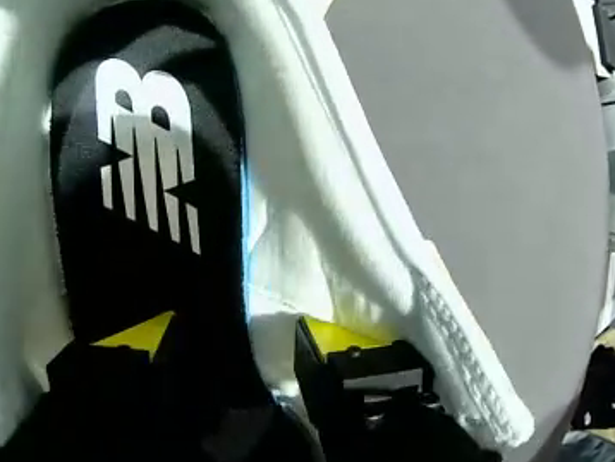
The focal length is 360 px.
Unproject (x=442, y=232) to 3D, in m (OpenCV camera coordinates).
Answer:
(0.069, 0.002, 0.177)

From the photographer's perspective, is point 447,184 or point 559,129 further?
point 559,129

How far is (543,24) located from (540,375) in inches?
10.38

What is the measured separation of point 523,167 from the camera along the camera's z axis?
0.638 ft

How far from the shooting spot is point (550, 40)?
0.20 meters

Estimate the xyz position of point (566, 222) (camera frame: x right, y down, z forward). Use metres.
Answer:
(0.190, 0.001, 0.217)

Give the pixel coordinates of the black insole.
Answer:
[148, 170]

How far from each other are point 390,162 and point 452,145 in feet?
0.13

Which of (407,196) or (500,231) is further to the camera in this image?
(500,231)

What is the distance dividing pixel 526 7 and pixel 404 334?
0.25 m

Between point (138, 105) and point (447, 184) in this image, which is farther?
point (447, 184)

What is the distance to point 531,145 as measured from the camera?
0.643ft

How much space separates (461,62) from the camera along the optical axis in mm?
172

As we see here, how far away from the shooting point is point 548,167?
0.20 meters

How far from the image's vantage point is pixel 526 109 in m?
0.19

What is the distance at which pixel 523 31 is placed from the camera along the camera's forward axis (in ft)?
0.62

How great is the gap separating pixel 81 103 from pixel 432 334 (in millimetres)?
113

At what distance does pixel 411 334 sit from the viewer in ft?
0.28
